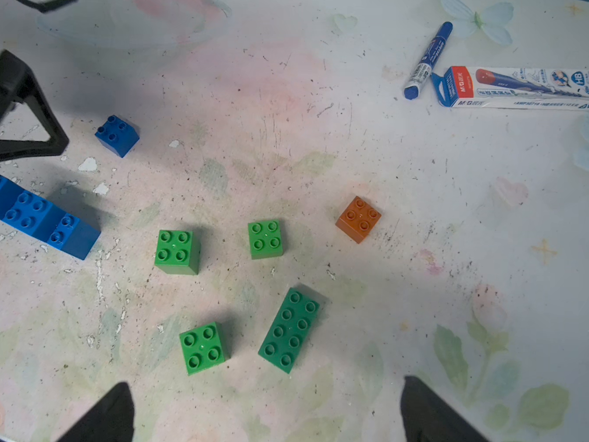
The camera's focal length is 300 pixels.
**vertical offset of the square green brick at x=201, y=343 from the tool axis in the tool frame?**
Down by 10.7 centimeters.

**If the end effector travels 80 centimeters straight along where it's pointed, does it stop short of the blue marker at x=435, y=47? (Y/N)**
N.

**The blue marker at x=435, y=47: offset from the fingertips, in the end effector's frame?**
Right by 21.5 centimeters, up by 10.4 centimeters, forward by 35.8 centimeters.

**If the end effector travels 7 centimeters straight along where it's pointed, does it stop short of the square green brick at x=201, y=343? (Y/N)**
Y.

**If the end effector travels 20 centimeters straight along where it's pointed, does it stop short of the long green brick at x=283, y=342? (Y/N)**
N.

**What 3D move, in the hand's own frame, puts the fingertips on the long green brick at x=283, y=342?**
Right by 2.0 centimeters, down by 11.9 centimeters, forward by 12.8 centimeters.

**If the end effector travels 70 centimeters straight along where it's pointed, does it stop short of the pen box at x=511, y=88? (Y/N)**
N.

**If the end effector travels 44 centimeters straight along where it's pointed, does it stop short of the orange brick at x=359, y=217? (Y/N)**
N.

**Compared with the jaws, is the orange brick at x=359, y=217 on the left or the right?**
Right.

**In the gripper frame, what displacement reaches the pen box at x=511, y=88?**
Right by 30.0 centimeters, up by 6.3 centimeters, forward by 32.5 centimeters.

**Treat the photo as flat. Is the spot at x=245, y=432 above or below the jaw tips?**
Below.

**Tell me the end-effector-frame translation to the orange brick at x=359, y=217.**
Right by 9.8 centimeters, down by 4.2 centimeters, forward by 20.6 centimeters.

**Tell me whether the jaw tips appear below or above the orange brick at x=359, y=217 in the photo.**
Below.

